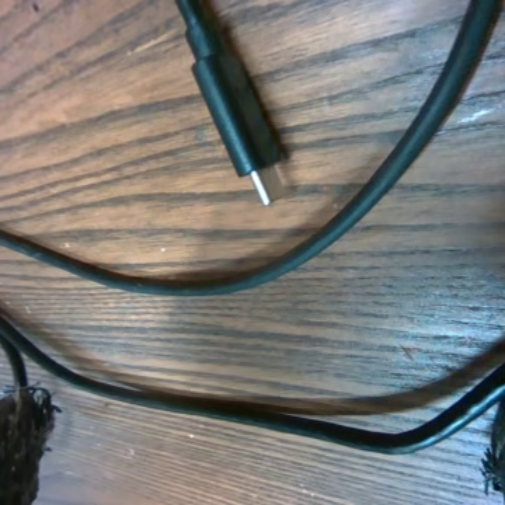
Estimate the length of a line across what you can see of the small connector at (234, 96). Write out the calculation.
True span ≈ 1.0 cm
Edges: (207, 108), (253, 88)
Span in the image = sqrt((253 - 207)^2 + (108 - 88)^2) = 50 px
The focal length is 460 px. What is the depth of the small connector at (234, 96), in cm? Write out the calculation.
Distance = focal length * true span / span in the image = 460 * 1.0 / 50 = 9.2 cm
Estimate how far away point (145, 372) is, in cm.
15.5
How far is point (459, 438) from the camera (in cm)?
10.5
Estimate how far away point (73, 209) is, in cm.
13.6
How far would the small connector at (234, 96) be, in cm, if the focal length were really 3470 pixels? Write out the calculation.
Distance = focal length * true span / span in the image = 3470 * 1.0 / 50 = 69.4 cm
